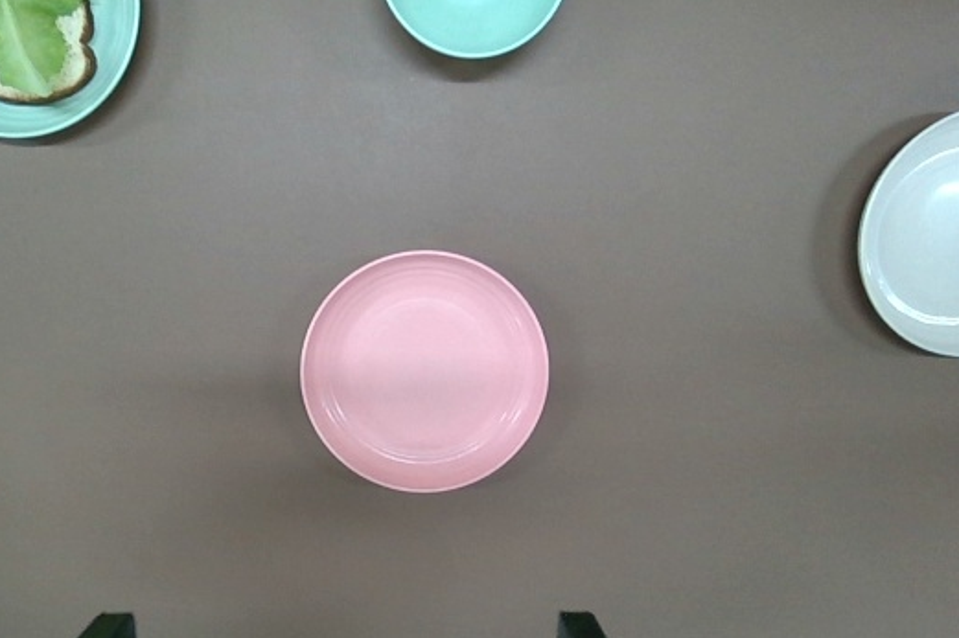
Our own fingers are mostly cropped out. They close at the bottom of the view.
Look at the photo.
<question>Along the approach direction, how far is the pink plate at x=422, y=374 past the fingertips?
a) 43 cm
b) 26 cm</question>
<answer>a)</answer>
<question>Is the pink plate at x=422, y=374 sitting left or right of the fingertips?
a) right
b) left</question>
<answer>a)</answer>
